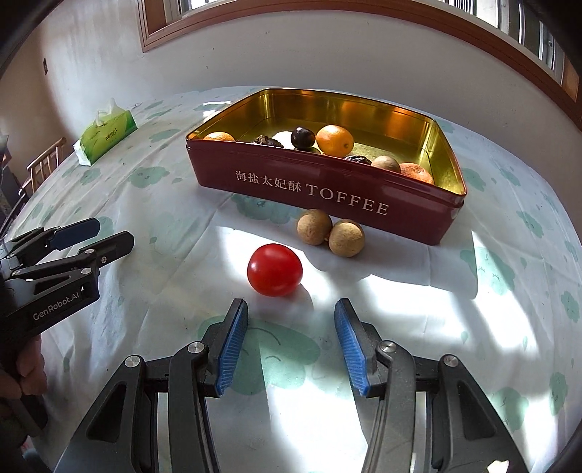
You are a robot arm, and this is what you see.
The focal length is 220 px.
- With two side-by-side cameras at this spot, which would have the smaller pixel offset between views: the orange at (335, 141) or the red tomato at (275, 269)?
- the orange
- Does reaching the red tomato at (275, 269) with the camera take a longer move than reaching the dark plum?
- no
